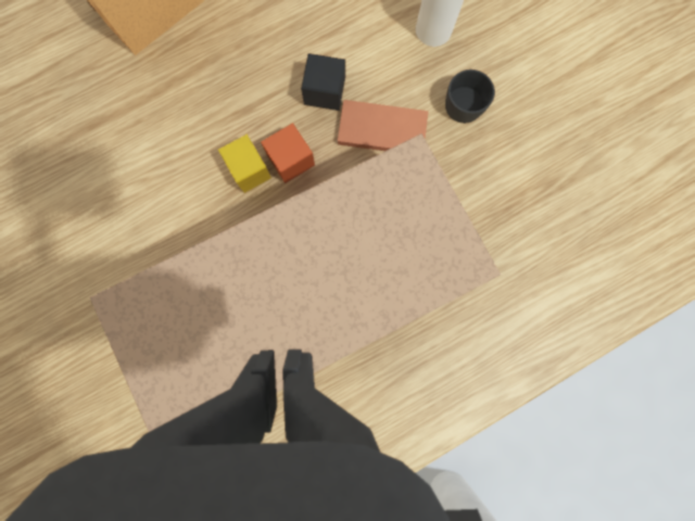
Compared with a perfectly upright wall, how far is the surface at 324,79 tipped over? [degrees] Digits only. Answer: 90
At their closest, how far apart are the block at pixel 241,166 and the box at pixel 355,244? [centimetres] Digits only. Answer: 4.3
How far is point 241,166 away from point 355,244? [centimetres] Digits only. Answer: 11.7
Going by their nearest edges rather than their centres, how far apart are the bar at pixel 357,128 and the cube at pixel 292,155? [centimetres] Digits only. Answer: 2.4
